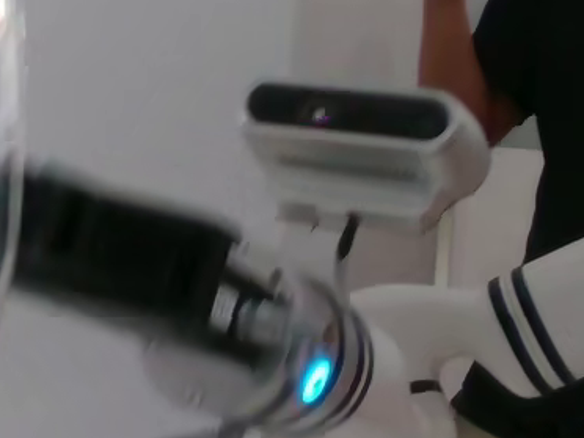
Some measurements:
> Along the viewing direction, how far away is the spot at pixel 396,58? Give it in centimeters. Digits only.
157.1
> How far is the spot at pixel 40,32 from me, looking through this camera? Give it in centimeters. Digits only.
69.2
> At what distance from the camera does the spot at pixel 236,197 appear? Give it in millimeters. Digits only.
719
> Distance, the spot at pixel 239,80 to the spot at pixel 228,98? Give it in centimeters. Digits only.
1.5
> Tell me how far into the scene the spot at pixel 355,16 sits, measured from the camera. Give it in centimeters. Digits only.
155.9
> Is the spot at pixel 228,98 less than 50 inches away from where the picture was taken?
yep
